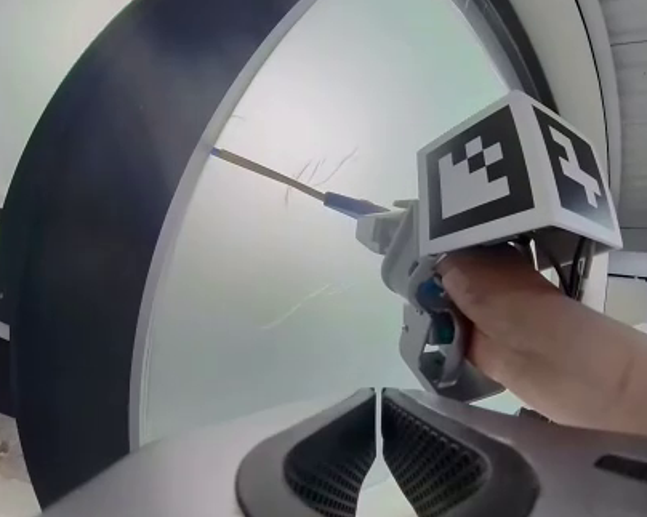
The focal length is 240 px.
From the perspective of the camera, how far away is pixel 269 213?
0.27 m

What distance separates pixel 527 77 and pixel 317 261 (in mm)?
1552

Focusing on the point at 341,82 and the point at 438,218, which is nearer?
the point at 438,218

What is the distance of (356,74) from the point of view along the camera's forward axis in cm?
31.3

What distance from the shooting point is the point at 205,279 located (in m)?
0.24

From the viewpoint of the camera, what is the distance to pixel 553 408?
0.277 feet

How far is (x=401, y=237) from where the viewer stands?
138mm

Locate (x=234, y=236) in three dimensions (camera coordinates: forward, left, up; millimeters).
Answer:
(251, 92, 23)

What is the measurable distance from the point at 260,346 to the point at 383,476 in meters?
0.40

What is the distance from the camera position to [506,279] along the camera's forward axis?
4.36 inches

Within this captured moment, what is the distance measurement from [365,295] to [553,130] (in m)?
0.29

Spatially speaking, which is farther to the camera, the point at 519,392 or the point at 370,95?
the point at 370,95

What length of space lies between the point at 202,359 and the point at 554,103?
6.485 feet

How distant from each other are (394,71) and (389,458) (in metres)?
0.49

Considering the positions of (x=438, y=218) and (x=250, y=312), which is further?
(x=250, y=312)

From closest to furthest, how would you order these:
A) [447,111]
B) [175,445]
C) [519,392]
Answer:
[519,392], [175,445], [447,111]

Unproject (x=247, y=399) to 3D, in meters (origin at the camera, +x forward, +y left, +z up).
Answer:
(0.257, 0.093, -0.160)

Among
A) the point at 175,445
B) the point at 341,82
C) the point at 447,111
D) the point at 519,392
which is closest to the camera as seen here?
the point at 519,392

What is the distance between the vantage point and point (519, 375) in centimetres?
9.9

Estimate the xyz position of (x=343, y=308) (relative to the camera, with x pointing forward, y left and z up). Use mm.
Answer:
(318, -25, -66)

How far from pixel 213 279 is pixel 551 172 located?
276mm

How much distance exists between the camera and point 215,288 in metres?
0.24

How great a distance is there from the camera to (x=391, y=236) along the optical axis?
170 millimetres
